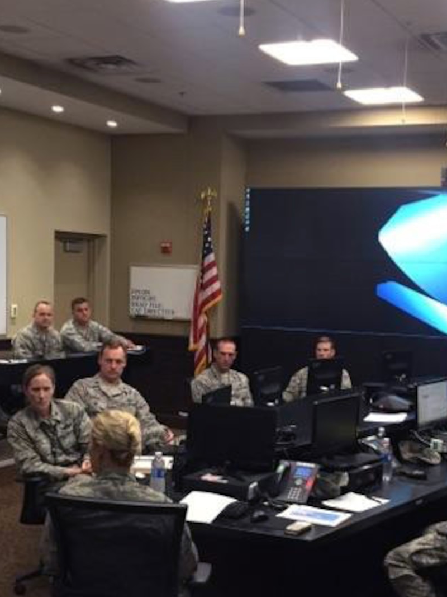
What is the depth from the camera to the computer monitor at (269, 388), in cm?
603.9
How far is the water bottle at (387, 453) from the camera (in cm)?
490.6
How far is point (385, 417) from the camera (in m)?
5.656
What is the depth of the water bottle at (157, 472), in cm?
404.3
